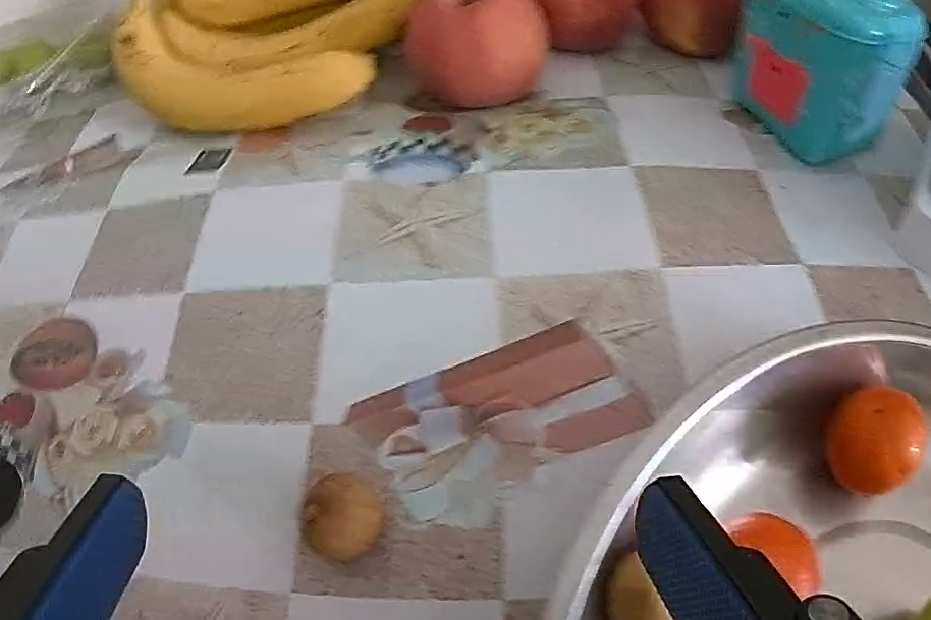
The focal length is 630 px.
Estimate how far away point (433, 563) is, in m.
0.180
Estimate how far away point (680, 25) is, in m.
0.301
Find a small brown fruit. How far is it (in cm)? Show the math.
Pixel: (344, 517)
Edge pixels: (300, 517), (388, 517)
Size in pixels = 388 - 300 = 88 px
Physical size: about 2.6 cm
Distance = focal length * physical size / size in pixels = 630 * 2.6 / 88 = 18.6 cm
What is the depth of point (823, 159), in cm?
24.5
